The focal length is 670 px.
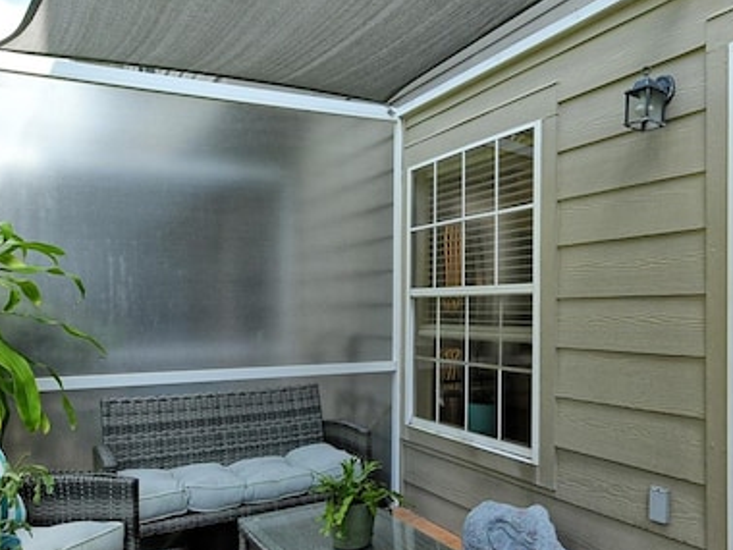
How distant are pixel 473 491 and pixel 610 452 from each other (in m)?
1.07

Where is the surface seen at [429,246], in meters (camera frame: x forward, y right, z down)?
(3.99, 0.38, -0.17)

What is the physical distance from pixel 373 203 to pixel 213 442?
1710 mm

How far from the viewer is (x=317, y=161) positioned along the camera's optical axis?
411 cm

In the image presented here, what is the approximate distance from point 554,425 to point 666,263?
36.5 inches

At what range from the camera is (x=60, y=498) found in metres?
2.61

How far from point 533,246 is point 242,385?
6.05 ft

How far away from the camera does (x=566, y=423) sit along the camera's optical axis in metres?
2.81

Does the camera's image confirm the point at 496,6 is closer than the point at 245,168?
Yes

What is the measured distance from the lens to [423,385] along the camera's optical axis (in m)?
4.02

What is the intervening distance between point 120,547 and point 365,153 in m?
2.63

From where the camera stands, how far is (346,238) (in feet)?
13.6

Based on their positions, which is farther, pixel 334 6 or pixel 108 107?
pixel 108 107

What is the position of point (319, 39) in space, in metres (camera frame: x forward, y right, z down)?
(2.62, -0.17, -0.89)

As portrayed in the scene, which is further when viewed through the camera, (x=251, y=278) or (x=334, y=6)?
(x=251, y=278)

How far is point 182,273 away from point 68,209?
0.61 meters

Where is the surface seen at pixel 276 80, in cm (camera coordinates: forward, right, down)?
(317, -39, -88)

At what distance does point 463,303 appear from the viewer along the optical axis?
365cm

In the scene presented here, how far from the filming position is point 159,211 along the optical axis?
3.74m

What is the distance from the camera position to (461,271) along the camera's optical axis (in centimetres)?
365

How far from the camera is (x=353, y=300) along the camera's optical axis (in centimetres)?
415
